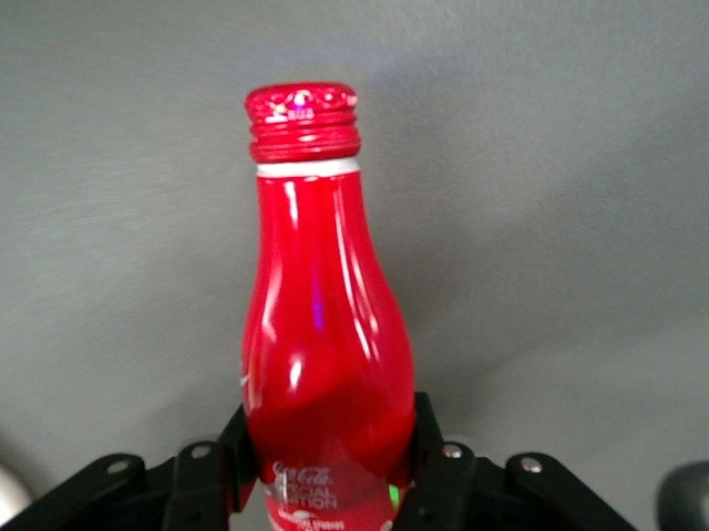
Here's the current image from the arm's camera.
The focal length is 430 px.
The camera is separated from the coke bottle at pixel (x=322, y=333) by 11.0 cm.
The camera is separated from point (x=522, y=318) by 17.3 cm.
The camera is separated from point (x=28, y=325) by 17.7 cm.
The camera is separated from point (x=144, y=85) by 15.2 cm.
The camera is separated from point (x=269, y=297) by 11.3 cm.
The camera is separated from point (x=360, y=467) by 11.7 cm.
